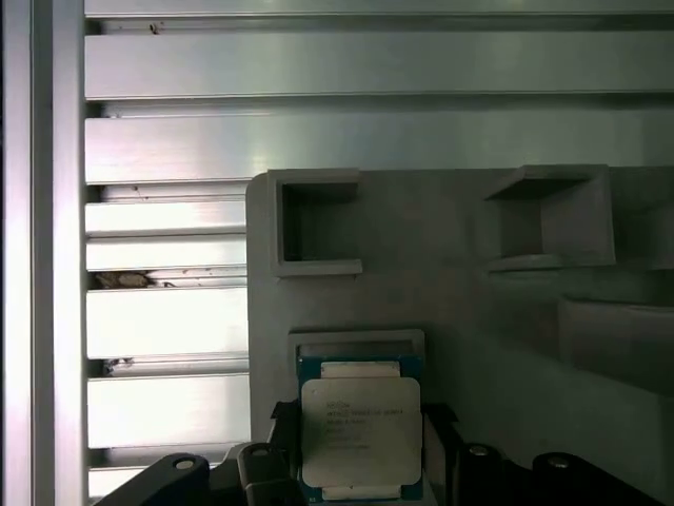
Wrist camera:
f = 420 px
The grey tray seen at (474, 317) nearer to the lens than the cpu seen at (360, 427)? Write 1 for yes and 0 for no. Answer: 0
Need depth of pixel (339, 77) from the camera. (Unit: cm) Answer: Pixel (339, 77) sits about 19.5 cm away.
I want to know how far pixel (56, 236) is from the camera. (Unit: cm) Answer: The depth is 18.8 cm.
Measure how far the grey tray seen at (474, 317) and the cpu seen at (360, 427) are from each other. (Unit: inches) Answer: Around 3.0 in, point to point.
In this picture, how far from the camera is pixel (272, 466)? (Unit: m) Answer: The depth is 0.099 m.
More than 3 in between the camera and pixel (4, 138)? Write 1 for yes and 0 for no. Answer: 1
